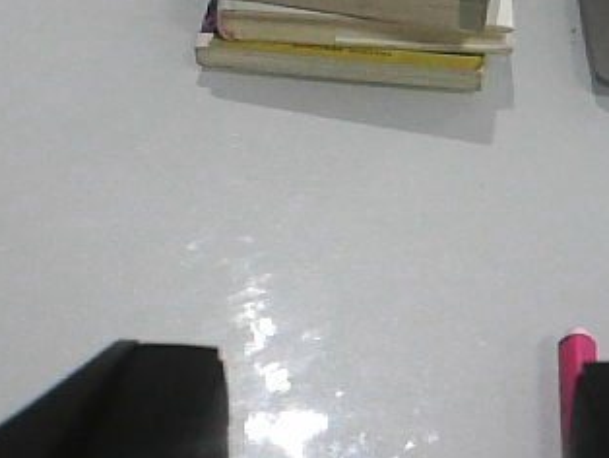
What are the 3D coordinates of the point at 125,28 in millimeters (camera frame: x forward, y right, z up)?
(541, -98, 111)

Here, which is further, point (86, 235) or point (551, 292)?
point (86, 235)

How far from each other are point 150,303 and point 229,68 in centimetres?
15.7

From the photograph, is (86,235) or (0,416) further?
(86,235)

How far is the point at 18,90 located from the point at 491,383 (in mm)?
286

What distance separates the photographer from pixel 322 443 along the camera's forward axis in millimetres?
370

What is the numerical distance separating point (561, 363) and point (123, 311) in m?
0.184

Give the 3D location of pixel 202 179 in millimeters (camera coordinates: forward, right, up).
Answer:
(464, -48, 24)

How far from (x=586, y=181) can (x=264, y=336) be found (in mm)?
179

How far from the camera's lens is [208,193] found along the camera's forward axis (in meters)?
0.457

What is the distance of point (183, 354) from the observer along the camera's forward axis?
116mm

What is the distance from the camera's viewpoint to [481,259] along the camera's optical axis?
427mm

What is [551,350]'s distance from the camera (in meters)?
0.394

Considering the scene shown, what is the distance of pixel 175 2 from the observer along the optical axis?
55.5cm

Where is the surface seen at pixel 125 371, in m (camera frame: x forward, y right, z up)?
(0.112, -0.020, -0.016)

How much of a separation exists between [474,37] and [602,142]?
0.283 ft

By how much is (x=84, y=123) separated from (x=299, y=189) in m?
0.116

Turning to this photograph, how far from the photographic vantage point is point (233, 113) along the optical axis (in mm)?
493

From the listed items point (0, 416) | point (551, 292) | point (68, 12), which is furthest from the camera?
point (68, 12)

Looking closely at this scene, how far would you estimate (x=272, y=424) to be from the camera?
1.236ft

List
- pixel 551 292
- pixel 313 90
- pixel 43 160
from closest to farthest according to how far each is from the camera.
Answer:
1. pixel 551 292
2. pixel 43 160
3. pixel 313 90

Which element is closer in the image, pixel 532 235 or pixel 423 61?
pixel 532 235

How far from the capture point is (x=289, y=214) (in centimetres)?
44.8
